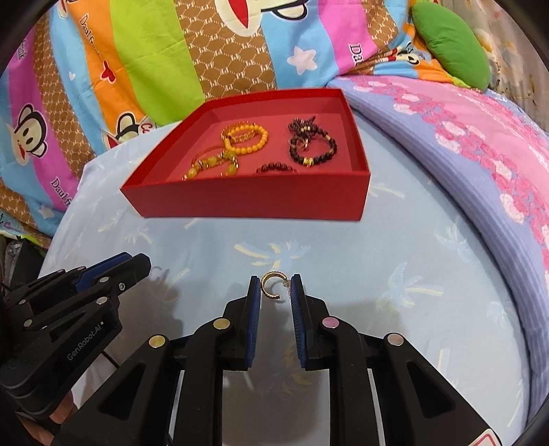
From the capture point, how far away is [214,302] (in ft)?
0.48

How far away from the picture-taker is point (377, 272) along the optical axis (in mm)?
140

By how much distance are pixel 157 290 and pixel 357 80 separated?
481mm

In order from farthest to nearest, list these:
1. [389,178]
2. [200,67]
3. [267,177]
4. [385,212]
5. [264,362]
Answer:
[200,67] > [389,178] > [385,212] > [267,177] > [264,362]

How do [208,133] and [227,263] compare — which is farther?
[208,133]

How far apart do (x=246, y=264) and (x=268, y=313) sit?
44 mm

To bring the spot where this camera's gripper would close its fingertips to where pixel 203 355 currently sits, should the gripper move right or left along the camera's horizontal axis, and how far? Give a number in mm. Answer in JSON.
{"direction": "left", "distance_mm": 24}

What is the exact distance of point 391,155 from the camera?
221 mm

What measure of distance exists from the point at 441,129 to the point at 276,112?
0.26 meters

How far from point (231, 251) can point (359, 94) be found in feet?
1.02

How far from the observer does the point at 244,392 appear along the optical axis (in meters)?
0.10

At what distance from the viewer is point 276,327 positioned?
129 millimetres

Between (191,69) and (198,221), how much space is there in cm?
32.8

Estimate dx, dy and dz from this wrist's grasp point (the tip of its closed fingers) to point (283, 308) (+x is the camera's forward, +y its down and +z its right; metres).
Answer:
(0.007, 0.016, 0.004)

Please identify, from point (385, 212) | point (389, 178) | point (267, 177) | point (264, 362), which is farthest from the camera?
point (389, 178)

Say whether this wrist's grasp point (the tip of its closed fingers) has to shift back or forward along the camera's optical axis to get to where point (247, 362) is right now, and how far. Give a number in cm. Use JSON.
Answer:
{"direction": "back", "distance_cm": 6.6}

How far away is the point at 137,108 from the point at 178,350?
50.5 cm

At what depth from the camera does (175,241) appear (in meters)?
0.19

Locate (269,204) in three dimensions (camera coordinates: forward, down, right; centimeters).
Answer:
(17.1, -2.1, -0.5)

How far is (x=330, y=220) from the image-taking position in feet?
0.57

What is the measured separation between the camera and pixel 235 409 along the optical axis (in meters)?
0.10

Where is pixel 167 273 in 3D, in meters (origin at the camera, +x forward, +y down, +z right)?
(0.169, 0.038, -0.095)

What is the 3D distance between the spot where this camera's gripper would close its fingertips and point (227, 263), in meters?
0.06

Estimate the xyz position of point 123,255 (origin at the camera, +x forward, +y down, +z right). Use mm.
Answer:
(144, 20, -127)

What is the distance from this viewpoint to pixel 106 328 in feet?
0.22

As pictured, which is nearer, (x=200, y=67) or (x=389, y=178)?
(x=389, y=178)
